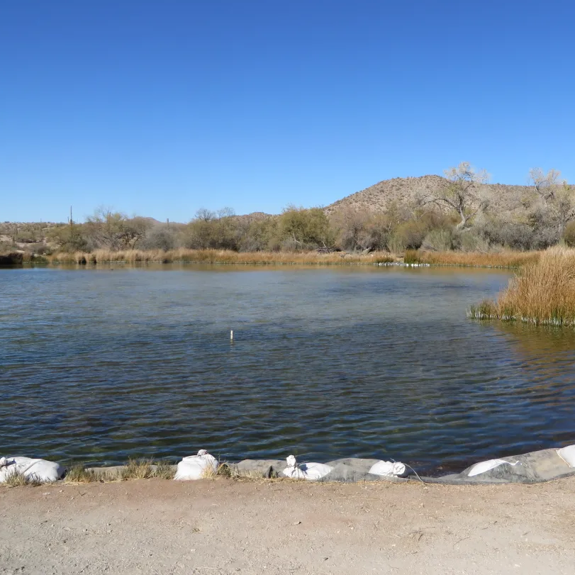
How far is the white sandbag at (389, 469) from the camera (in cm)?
598.8
